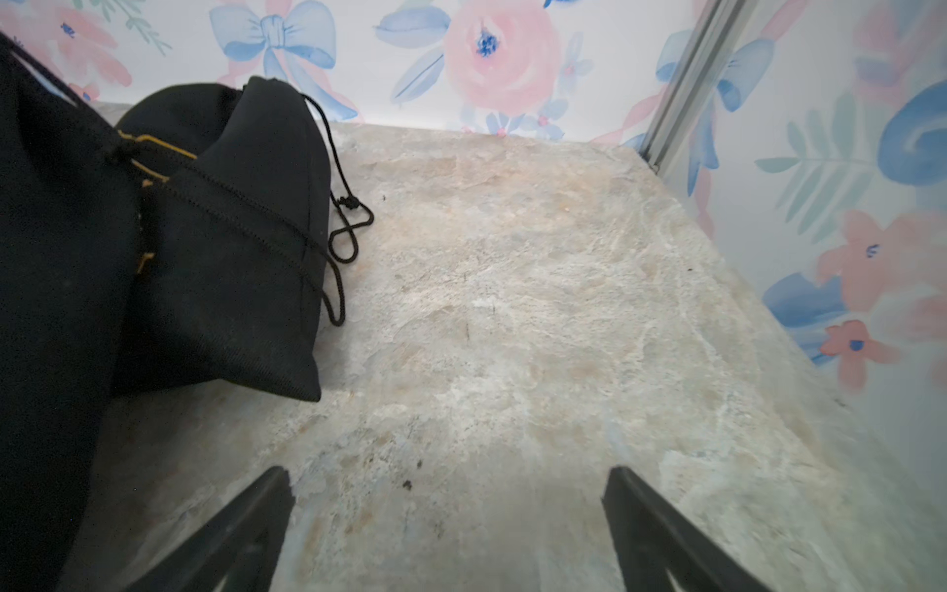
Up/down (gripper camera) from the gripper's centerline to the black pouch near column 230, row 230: up
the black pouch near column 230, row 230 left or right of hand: left
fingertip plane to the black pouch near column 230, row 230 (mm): 95
